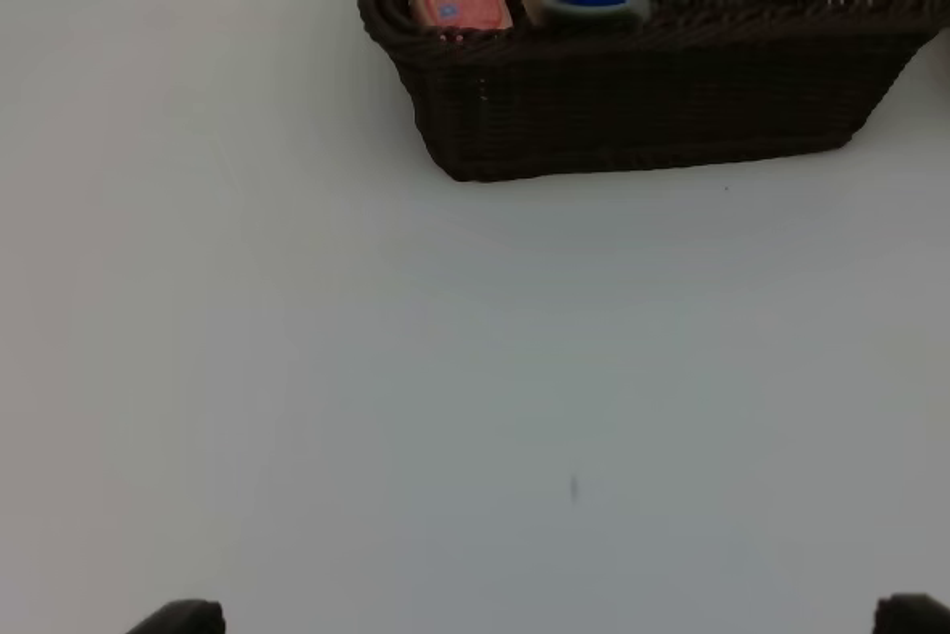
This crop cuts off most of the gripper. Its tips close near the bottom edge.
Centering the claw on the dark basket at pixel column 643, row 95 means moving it 58 millimeters right and 22 millimeters up.
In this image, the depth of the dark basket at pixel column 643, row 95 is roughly 476 millimeters.
